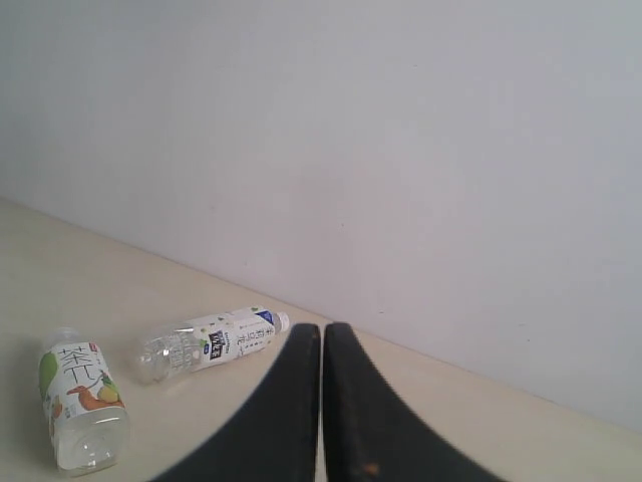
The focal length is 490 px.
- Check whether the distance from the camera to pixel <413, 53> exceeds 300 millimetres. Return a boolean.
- True
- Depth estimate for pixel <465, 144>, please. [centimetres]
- 66.7 centimetres.
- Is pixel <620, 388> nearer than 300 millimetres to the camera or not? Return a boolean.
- False
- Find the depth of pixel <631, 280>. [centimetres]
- 63.8 centimetres.
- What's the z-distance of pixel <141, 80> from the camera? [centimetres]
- 83.5 centimetres.
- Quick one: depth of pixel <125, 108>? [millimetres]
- 863 millimetres.
